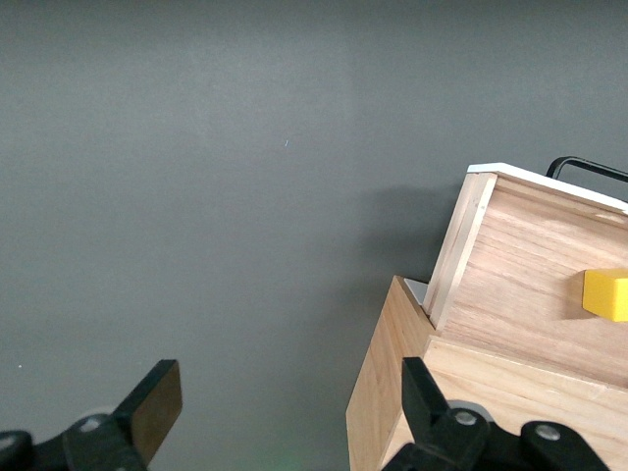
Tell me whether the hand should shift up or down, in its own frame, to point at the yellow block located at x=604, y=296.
The gripper should go down.
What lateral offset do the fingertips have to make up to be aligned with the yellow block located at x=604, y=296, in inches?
Best guess: 13.0 in right.
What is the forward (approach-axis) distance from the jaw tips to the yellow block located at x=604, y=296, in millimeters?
About 254 mm along the axis.
